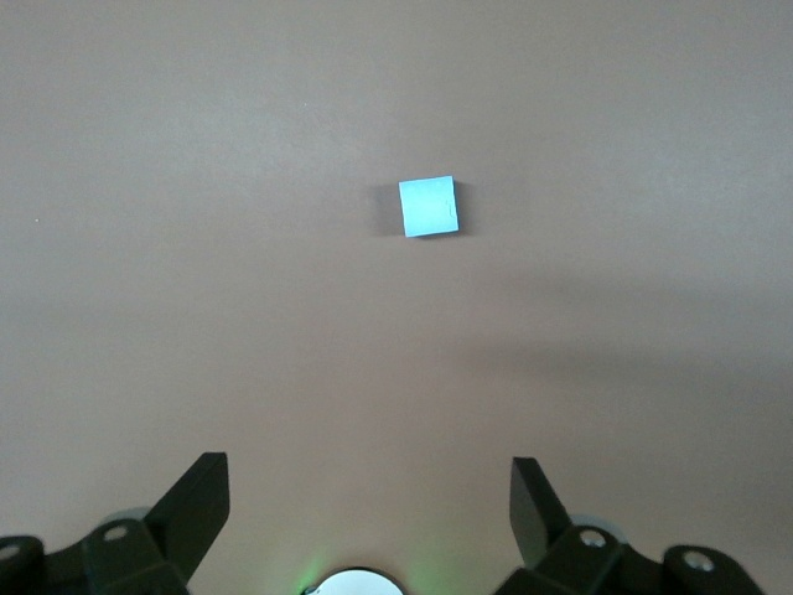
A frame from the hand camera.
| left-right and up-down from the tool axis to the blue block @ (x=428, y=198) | right: 4.0 centimetres / up: 14.3 centimetres |
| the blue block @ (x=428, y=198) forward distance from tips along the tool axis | 37.5 centimetres |
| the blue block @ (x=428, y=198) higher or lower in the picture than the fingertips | higher |
